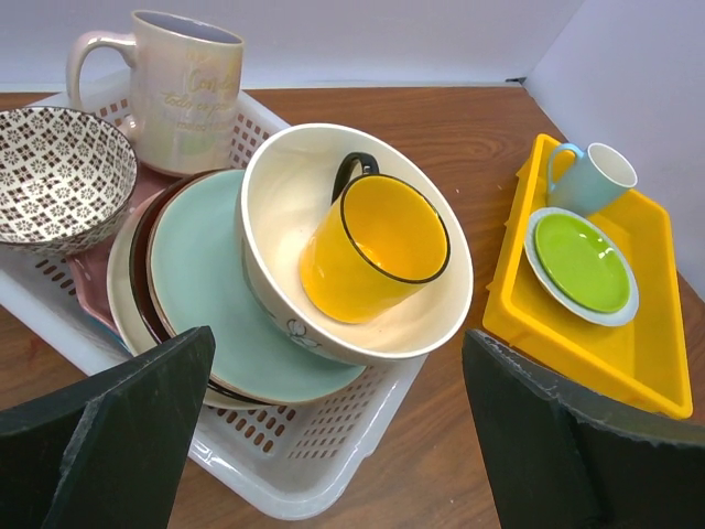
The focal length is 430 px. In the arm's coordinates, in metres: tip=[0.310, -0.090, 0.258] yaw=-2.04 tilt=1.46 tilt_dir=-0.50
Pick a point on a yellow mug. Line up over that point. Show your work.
Yellow mug: pixel (380, 243)
Where the gripper would land: (253, 461)
Gap right in the image ≈ 0.071 m
Gap up in the image ≈ 0.157 m
Image right, in the arm's axes = (cos(yaw), sin(yaw)) = (cos(-2.04), sin(-2.04)) = (-0.452, -0.892)
Image up, in the arm's axes = (-sin(yaw), cos(yaw)) = (0.892, -0.452)
Move = gap right * image right + gap up * image up = 0.071 * (-0.452, -0.892) + 0.157 * (0.892, -0.452) = (0.108, -0.134) m
New position = tip + move = (0.310, -0.090) + (0.108, -0.134) = (0.418, -0.224) m
Length of the move = sqrt(0.108^2 + (-0.134)^2) = 0.172 m
Lined up already (within 0.02 m)? 0.172 >= 0.02, so no
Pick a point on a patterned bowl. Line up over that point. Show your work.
Patterned bowl: pixel (67, 162)
Where the gripper would land: (253, 461)
Gap right in the image ≈ -0.179 m
Gap up in the image ≈ 0.192 m
Image right, in the arm's axes = (cos(yaw), sin(yaw)) = (cos(-2.04), sin(-2.04)) = (-0.452, -0.892)
Image up, in the arm's axes = (-sin(yaw), cos(yaw)) = (0.892, -0.452)
Move = gap right * image right + gap up * image up = -0.179 * (-0.452, -0.892) + 0.192 * (0.892, -0.452) = (0.252, 0.073) m
New position = tip + move = (0.310, -0.090) + (0.252, 0.073) = (0.562, -0.017) m
Length of the move = sqrt(0.252^2 + 0.073^2) = 0.262 m
Lined up already (within 0.02 m)? 0.262 >= 0.02, so no
